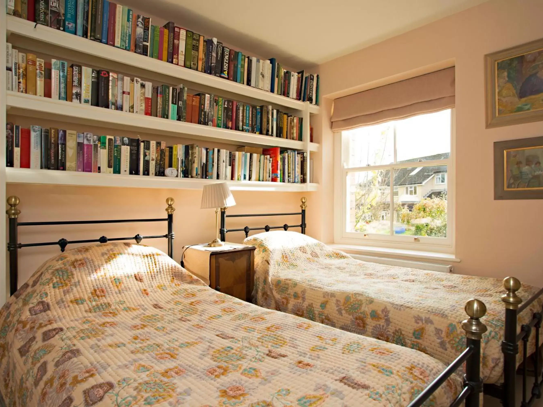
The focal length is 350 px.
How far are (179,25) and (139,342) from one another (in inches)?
97.8

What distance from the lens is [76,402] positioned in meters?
0.99

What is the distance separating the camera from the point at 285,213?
3.72m

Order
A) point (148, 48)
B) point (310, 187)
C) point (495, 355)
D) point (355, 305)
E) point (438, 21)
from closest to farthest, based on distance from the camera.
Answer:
1. point (495, 355)
2. point (355, 305)
3. point (148, 48)
4. point (438, 21)
5. point (310, 187)

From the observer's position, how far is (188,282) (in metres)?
2.12

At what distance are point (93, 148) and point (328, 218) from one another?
93.0 inches

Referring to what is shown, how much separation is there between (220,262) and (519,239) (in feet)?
6.77

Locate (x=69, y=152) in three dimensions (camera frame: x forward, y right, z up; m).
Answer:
(2.09, -1.21, 0.30)

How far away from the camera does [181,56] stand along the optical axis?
257 centimetres

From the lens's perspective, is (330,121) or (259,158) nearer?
(259,158)

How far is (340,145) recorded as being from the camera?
377 centimetres

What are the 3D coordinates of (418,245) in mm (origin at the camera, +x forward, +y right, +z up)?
(3175, 1294, -372)

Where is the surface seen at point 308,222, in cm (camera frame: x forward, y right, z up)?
(382, 40, -21)

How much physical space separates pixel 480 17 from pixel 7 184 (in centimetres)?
339

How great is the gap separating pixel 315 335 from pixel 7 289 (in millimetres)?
1794

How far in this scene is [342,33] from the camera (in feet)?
9.96

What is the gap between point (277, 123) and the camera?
11.0ft

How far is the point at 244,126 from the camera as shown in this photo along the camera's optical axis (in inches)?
121

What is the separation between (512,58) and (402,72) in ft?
2.62

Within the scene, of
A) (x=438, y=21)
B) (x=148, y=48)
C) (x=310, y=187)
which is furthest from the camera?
(x=310, y=187)

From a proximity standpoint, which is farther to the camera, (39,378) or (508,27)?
(508,27)

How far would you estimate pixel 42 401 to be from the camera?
108cm

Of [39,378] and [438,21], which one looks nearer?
[39,378]
